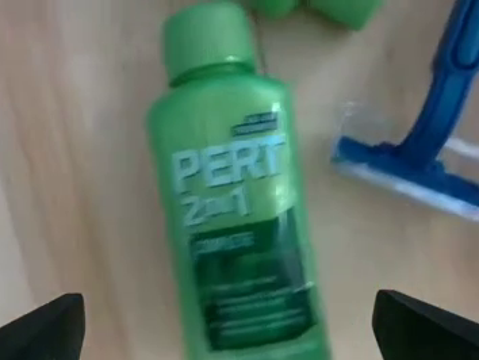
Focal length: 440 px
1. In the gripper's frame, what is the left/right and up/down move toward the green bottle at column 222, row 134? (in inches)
left 0.2 in, up 1.7 in
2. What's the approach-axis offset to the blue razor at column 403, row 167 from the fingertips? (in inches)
about 0.6 in
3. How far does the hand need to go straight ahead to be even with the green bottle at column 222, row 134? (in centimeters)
about 0.6 cm
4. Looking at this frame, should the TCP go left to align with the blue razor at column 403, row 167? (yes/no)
no
